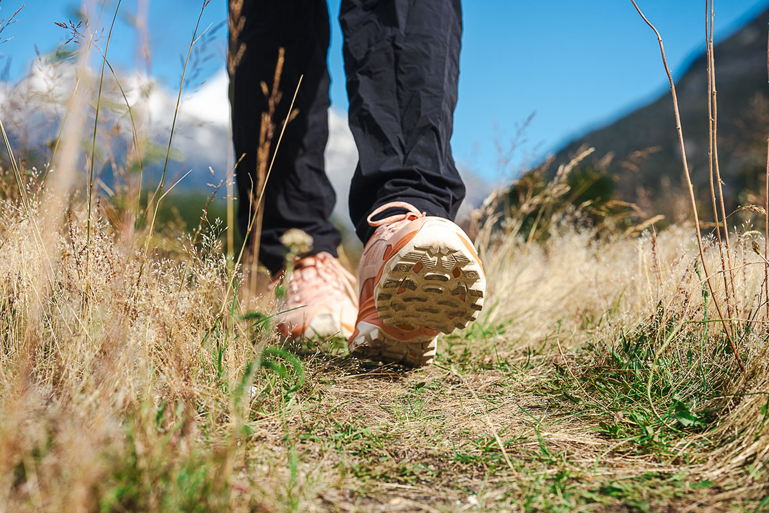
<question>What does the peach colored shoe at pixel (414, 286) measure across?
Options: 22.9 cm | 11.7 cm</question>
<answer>11.7 cm</answer>
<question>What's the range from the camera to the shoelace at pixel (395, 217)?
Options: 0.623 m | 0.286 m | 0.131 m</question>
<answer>0.623 m</answer>
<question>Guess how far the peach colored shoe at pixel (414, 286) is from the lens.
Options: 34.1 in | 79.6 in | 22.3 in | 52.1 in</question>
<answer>22.3 in</answer>
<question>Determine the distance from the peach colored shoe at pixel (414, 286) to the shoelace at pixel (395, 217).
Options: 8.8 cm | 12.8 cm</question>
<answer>8.8 cm</answer>
